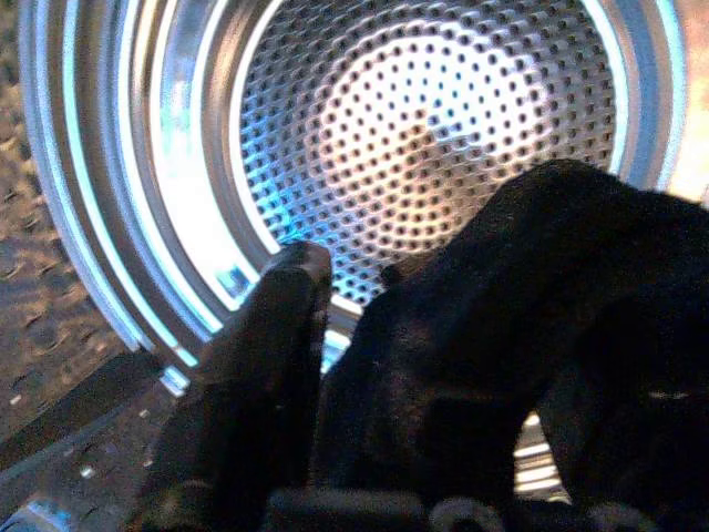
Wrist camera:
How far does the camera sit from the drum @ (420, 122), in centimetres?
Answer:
about 38.6 cm
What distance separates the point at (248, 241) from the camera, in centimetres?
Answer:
about 43.4 cm
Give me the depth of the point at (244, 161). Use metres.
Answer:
about 0.421 m
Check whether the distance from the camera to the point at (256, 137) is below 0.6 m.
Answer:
yes
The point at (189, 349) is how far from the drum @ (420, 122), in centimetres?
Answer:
about 28.8 cm
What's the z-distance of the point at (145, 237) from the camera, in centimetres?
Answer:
about 40.2 cm
